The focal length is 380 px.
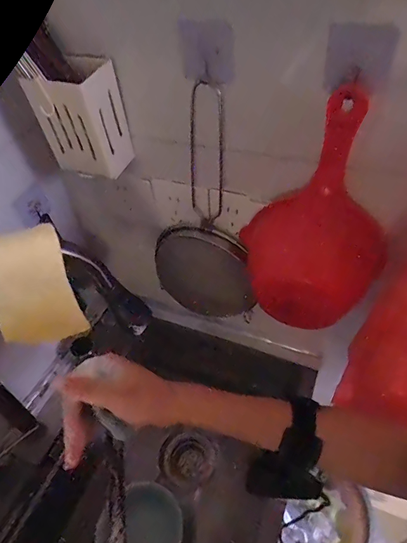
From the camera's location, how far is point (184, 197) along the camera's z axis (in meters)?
0.532

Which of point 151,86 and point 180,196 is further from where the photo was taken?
point 180,196

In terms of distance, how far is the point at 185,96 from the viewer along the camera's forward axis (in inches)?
16.73

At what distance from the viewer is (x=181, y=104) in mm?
436

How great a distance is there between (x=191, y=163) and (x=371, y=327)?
0.299 metres

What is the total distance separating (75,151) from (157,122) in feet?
0.353

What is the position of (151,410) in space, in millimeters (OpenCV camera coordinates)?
(-48, 128, 352)

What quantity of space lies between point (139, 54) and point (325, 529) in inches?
39.31

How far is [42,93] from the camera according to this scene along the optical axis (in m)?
0.417

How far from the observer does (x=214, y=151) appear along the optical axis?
46.6 centimetres

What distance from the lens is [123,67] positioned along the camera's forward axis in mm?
430

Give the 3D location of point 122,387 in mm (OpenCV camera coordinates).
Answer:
(-75, 106, 349)

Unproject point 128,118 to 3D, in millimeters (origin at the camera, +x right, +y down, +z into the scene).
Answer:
(-94, -191, 477)

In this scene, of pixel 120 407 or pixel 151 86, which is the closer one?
pixel 120 407

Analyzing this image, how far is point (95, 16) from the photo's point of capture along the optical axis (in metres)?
0.400

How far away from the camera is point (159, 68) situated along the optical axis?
415 mm

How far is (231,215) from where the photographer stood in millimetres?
525

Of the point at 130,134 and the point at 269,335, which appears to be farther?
the point at 269,335

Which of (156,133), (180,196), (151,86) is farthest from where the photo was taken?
(180,196)

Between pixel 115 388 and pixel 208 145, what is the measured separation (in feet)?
0.974

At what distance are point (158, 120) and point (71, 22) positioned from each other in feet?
0.443

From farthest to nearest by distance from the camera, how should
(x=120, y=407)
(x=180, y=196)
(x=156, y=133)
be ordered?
(x=180, y=196)
(x=156, y=133)
(x=120, y=407)
